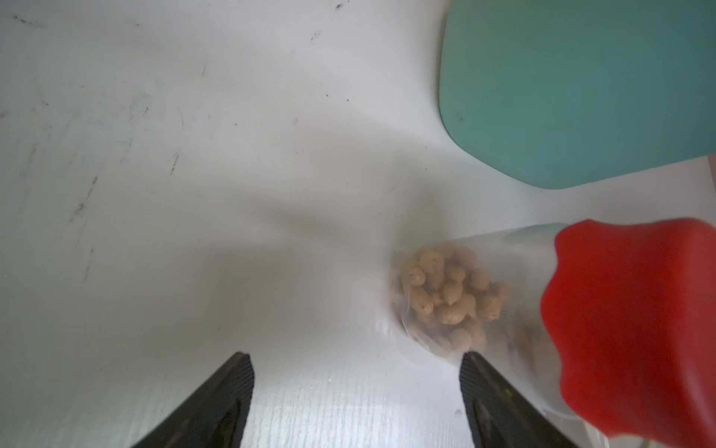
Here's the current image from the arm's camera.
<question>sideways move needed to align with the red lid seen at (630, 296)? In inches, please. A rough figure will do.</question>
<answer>3 in to the right</answer>
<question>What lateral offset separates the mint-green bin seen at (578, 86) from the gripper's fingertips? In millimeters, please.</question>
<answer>127 mm to the right</answer>
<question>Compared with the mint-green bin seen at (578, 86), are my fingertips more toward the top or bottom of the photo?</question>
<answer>bottom</answer>
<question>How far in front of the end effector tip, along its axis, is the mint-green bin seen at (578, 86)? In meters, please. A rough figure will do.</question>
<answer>0.10 m</answer>
